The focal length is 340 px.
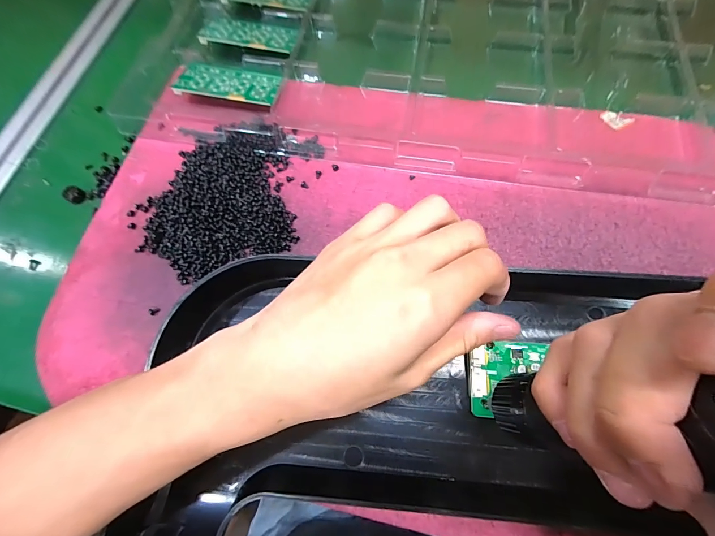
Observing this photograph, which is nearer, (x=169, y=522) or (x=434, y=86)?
(x=169, y=522)

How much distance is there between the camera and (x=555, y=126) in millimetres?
301

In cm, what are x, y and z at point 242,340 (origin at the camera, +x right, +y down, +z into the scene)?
(-5.3, 3.3, 15.7)

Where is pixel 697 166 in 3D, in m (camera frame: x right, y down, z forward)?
(0.274, -0.082, 0.277)

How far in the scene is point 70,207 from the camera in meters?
0.296

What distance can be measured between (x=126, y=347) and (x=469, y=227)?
0.804 feet

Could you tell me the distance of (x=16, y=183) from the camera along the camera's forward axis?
31.1cm

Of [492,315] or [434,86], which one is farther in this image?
[434,86]

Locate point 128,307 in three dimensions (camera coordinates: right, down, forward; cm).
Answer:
(-17.0, 2.9, 25.5)

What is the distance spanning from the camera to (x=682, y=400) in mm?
83

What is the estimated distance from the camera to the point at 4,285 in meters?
0.263

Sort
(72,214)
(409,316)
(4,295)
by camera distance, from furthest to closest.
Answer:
(72,214) > (4,295) > (409,316)

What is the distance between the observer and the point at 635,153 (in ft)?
0.943

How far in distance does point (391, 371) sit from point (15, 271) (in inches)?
12.39

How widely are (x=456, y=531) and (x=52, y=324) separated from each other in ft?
1.014

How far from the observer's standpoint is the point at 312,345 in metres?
0.145

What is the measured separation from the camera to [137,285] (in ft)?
0.849

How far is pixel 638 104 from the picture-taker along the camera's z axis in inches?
11.88

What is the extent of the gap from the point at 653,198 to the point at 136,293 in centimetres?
40.7

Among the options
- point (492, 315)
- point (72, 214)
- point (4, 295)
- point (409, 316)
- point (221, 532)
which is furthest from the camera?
point (72, 214)

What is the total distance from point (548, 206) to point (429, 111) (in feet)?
0.436

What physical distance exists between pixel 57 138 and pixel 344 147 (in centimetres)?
26.4
